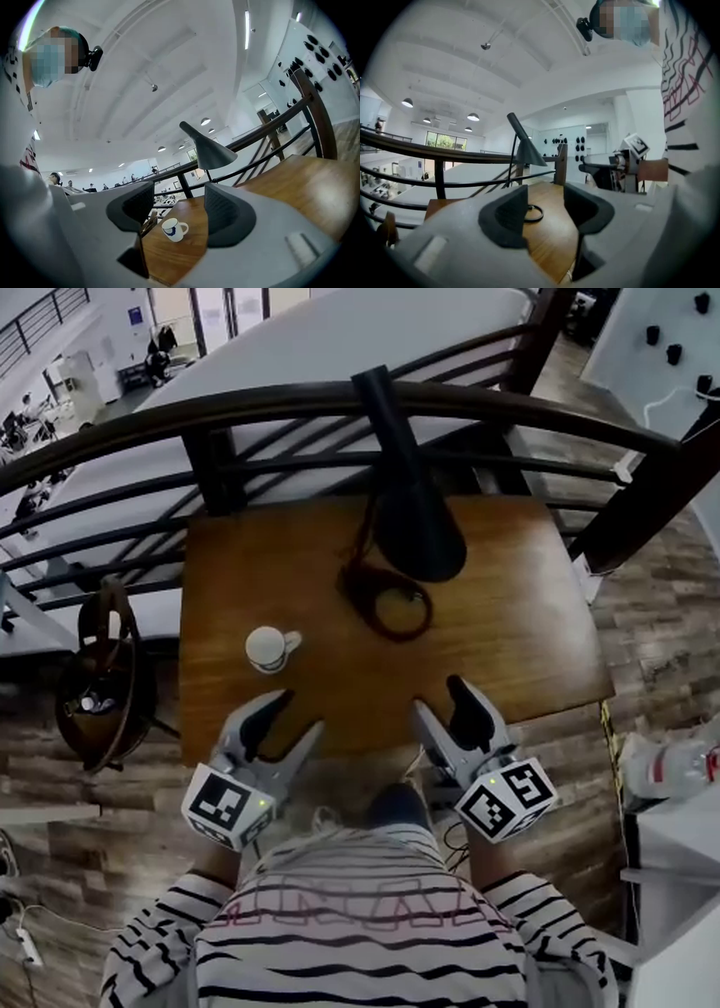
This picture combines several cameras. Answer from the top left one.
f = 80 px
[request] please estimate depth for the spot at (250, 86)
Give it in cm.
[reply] Depth: 238.9 centimetres.
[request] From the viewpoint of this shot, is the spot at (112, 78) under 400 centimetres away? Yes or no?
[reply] Yes.
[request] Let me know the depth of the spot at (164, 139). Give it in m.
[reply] It's roughly 6.637 metres from the lens.
